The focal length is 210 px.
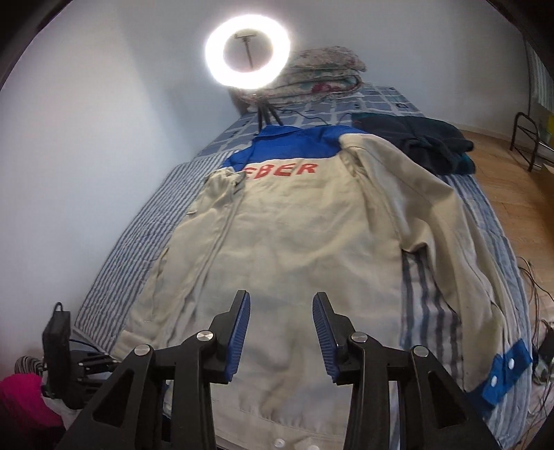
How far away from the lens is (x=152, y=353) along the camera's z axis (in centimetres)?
6.1

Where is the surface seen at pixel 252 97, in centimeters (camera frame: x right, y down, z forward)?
(-14.7, -82.8, 102.4)

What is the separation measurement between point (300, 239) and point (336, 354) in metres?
0.272

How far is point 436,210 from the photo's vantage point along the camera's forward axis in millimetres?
274

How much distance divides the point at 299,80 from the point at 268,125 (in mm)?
586

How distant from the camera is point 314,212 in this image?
369 mm

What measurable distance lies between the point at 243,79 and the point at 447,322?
2.616 feet

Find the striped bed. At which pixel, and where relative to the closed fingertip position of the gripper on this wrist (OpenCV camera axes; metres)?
[132, 263], offset (-0.377, 0.024, 0.323)

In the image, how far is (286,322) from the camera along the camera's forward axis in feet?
0.833

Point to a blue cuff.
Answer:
(502,377)

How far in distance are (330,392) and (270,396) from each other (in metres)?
0.068

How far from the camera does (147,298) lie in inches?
12.97

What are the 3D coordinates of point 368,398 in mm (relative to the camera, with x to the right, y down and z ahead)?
(26, 46, 45)

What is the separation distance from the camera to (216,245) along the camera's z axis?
0.371m

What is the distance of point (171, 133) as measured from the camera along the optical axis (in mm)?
707

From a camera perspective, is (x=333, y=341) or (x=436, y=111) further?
(x=436, y=111)

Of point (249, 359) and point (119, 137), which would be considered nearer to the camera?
point (249, 359)

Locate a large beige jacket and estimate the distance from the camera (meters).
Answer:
(294, 242), 0.332 meters

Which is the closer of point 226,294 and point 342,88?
point 226,294

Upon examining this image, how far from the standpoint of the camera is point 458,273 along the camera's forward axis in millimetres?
211

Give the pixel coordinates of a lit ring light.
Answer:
(248, 57)
